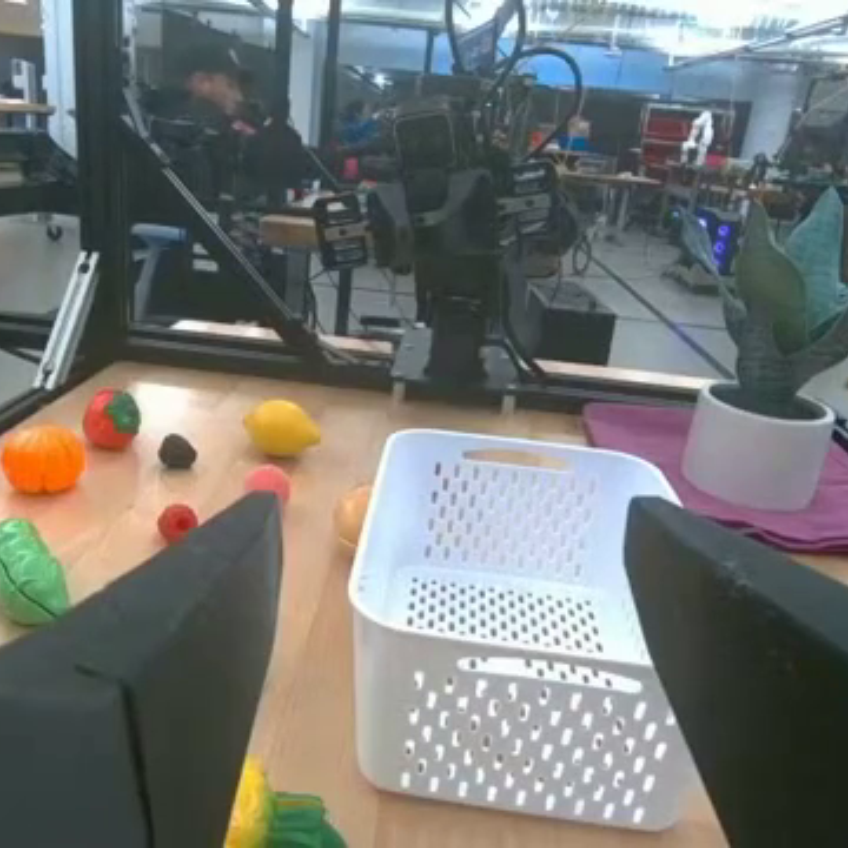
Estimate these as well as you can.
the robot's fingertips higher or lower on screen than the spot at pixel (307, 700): higher
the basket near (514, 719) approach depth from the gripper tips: 12 cm
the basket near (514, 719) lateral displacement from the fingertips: 4 cm right
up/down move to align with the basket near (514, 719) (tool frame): 14 cm down
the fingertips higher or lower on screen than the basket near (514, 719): higher
